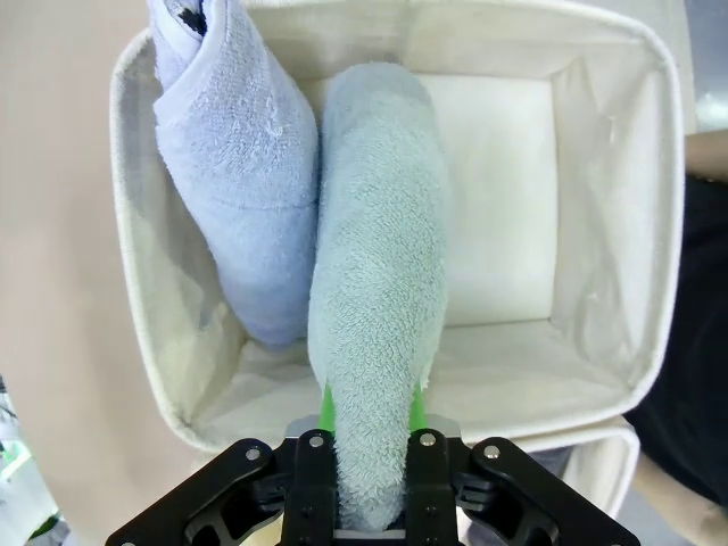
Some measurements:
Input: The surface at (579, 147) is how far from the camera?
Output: 0.254 metres
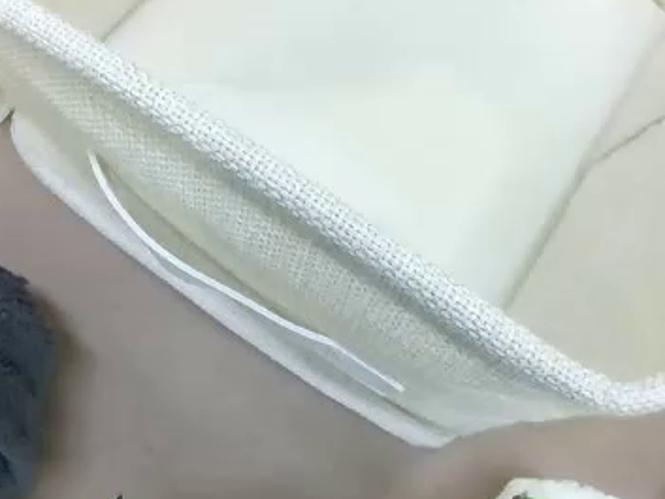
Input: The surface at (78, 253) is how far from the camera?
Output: 0.251 metres
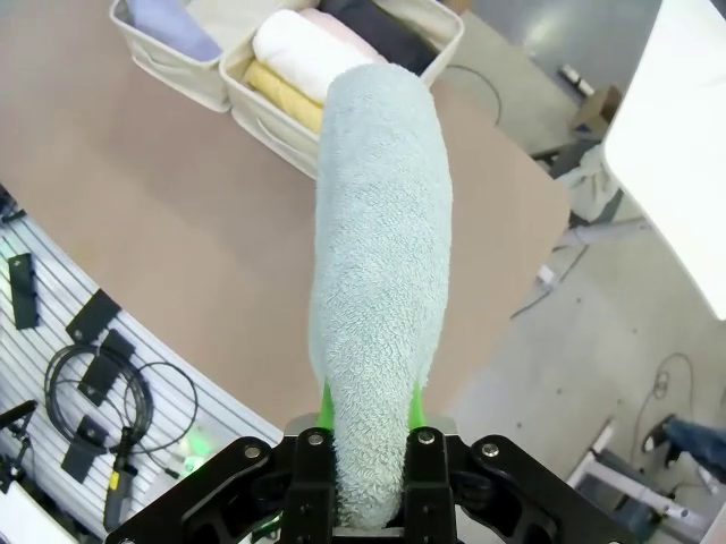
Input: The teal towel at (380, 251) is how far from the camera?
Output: 0.132 metres
